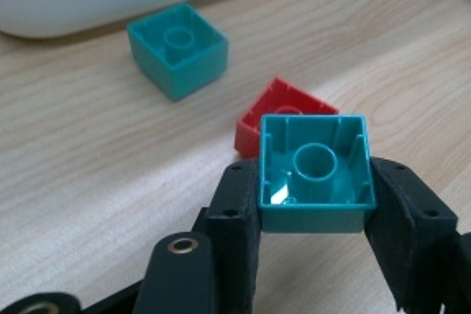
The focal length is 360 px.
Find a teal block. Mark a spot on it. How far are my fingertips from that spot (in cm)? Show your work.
Where the fingertips would meet: pixel (311, 188), depth: about 11.2 cm
Teal block: pixel (178, 45), depth: about 16.3 cm
Forward = object depth - fingertip depth = 16.3 - 11.2 = 5.1 cm
Right of the fingertips: about -5.6 cm
Down from the fingertips: about -6.3 cm
Straight-line distance = sqrt(forward^2 + right^2 + down^2) = sqrt(5.1^2 + (-5.6)^2 + (-6.3)^2) = 9.9 cm
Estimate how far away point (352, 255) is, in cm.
14.3
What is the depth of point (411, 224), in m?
0.073
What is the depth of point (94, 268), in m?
0.123
